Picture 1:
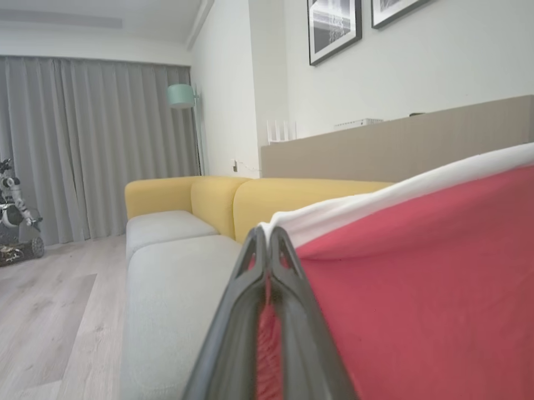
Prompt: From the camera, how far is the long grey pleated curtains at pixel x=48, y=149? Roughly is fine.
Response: Approx. 2.9 m

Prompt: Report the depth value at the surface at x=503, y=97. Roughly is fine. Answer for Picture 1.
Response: Approx. 0.9 m

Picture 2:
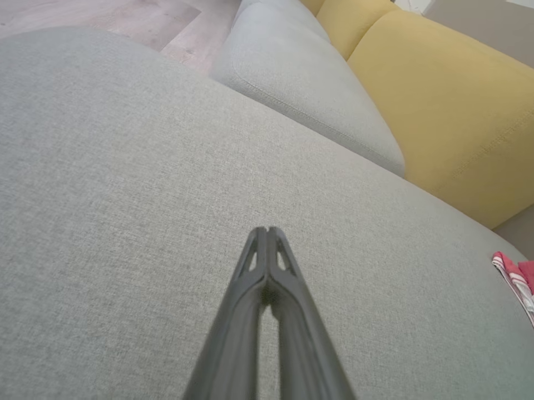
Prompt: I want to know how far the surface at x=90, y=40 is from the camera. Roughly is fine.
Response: Approx. 0.3 m

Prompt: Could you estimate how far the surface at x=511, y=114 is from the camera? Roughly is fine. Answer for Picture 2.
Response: Approx. 0.6 m

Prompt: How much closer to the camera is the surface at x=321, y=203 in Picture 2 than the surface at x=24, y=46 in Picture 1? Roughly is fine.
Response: 2.5 m

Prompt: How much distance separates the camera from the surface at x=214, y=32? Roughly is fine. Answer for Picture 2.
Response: Approx. 1.8 m

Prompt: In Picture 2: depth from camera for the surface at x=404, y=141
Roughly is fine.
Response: Approx. 0.9 m

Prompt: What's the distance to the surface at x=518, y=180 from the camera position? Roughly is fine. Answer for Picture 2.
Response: Approx. 0.7 m

